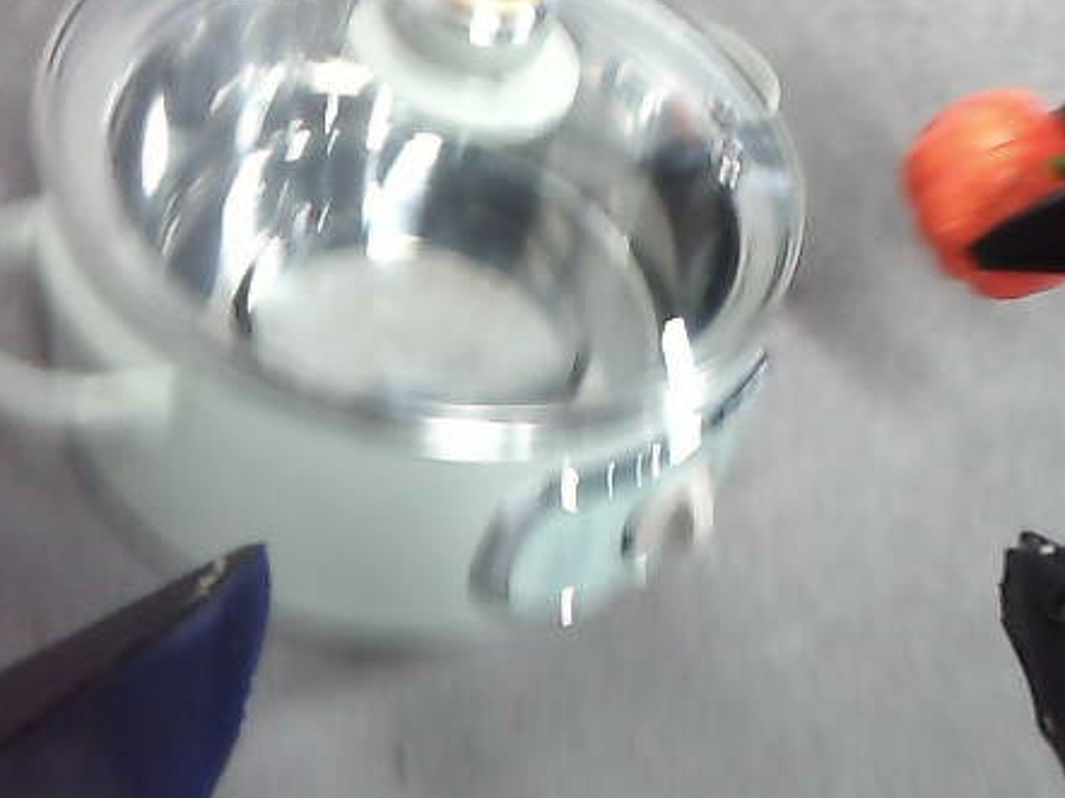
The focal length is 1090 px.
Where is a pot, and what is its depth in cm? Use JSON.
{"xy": [372, 427], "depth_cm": 28.6}
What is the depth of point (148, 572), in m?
0.39
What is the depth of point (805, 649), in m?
0.44
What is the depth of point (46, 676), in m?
0.10
